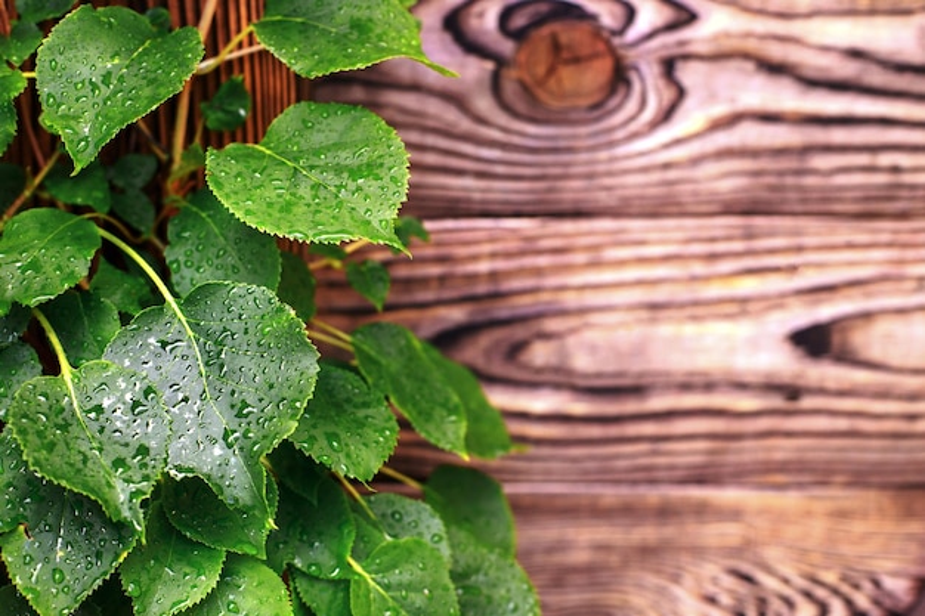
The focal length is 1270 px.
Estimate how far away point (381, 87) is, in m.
0.536
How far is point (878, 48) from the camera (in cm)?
53.8
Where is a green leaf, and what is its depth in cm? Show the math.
Location: (225, 383)
Edges: (201, 285), (257, 516)
Size in the image = √((257 − 201)² + (516 − 285)²) = 238 px
Physical size ≈ 7.0 cm
Depth = focal length × physical size ÷ size in the image = 1270 × 7.0 ÷ 238 = 37.4 cm
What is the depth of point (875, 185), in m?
0.554
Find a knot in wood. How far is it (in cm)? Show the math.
Location: (568, 65)
Edges: (514, 58), (621, 71)
Size in the image = √((621 − 514)² + (71 − 58)²) = 108 px
Physical size ≈ 4.5 cm
Depth = focal length × physical size ÷ size in the image = 1270 × 4.5 ÷ 108 = 52.9 cm
